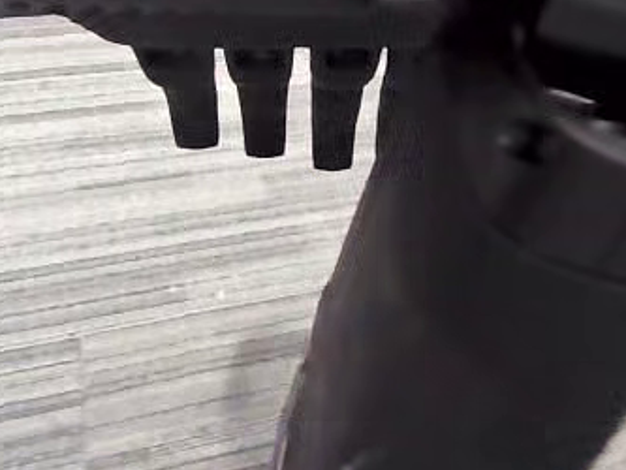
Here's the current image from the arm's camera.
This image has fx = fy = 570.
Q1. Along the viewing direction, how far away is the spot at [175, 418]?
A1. approx. 63.2 centimeters

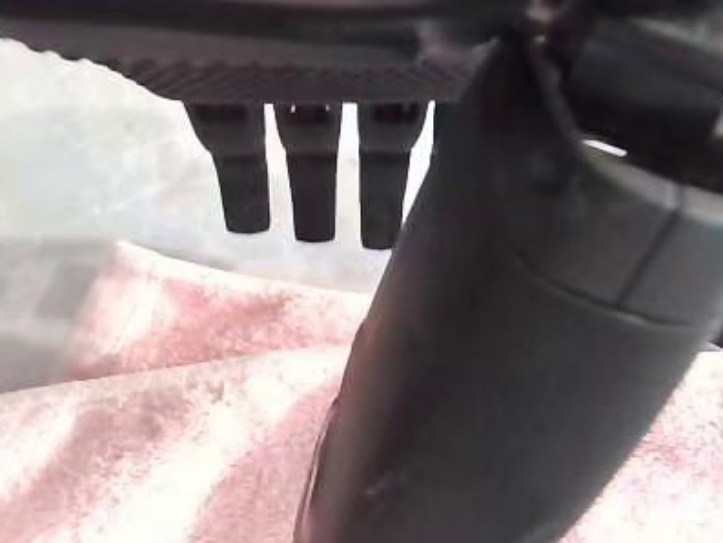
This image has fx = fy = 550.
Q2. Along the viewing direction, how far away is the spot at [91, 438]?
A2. approx. 18.3 centimeters

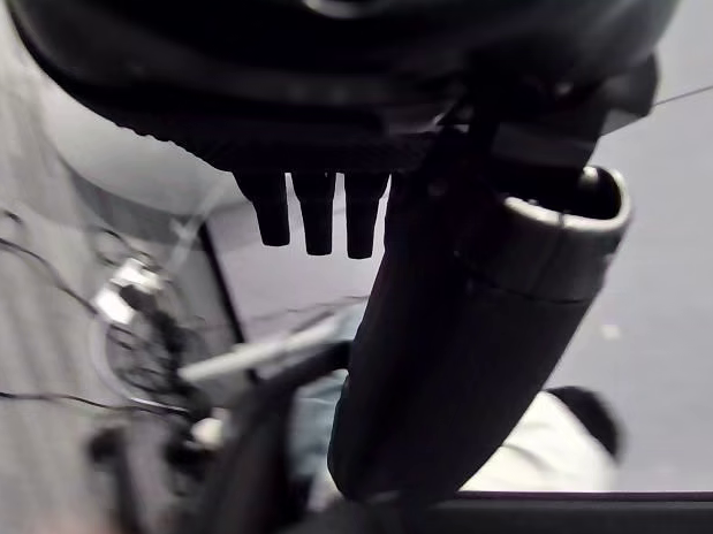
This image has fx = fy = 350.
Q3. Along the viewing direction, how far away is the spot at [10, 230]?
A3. approx. 80.1 centimeters

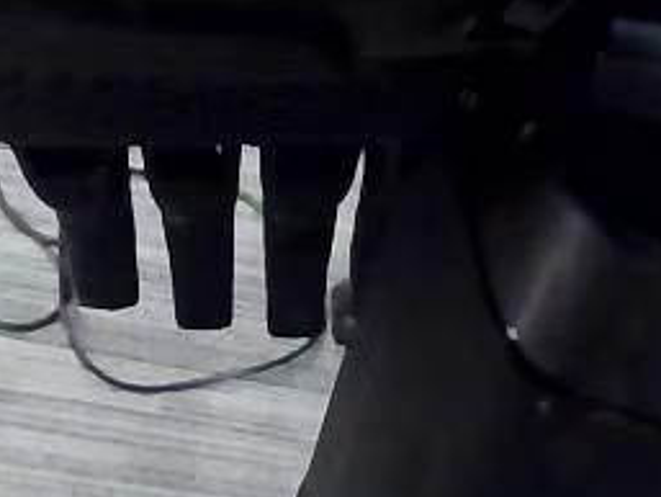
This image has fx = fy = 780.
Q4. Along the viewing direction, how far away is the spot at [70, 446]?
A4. approx. 63.0 centimeters

